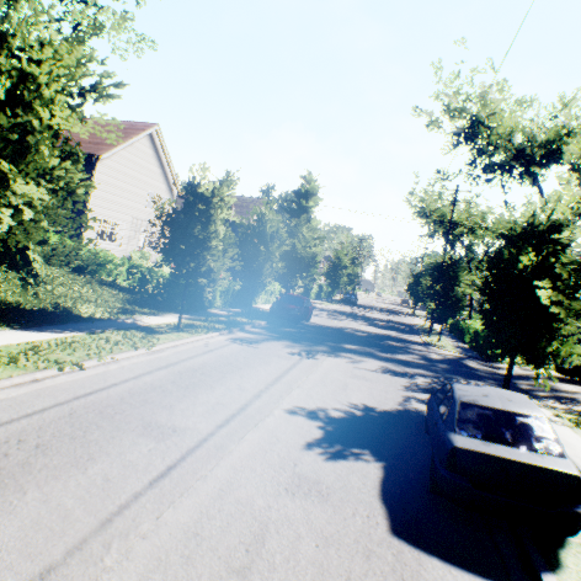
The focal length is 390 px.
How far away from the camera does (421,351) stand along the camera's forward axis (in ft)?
76.5

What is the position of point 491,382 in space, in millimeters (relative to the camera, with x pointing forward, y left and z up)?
(17876, -8674, -3917)

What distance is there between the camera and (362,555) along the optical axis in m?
4.94

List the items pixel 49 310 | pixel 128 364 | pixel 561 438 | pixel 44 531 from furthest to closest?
1. pixel 49 310
2. pixel 561 438
3. pixel 128 364
4. pixel 44 531

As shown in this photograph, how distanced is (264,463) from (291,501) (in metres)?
1.00

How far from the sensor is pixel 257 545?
4677 mm

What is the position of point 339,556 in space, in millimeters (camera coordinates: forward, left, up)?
(4819, -549, -3082)

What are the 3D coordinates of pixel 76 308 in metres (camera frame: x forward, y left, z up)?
(14.62, 8.14, -0.66)

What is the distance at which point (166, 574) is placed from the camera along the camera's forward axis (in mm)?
3992

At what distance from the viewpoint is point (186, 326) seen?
1600cm

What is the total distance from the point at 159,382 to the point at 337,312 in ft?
102

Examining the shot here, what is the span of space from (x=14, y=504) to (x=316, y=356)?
12250 mm

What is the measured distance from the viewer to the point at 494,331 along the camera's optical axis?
39.0 ft

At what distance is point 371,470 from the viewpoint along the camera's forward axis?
7.17m

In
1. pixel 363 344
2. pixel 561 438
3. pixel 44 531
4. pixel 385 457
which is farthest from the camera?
pixel 363 344

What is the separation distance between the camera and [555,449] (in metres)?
6.18

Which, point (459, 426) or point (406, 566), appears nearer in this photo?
point (406, 566)

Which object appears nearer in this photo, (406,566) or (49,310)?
(406,566)

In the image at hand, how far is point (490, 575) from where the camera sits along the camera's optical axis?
5.15 metres

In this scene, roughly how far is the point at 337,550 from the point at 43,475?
3774 millimetres

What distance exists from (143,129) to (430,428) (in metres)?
30.1

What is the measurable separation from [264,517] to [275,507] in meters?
0.29

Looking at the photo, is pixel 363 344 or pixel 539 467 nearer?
pixel 539 467
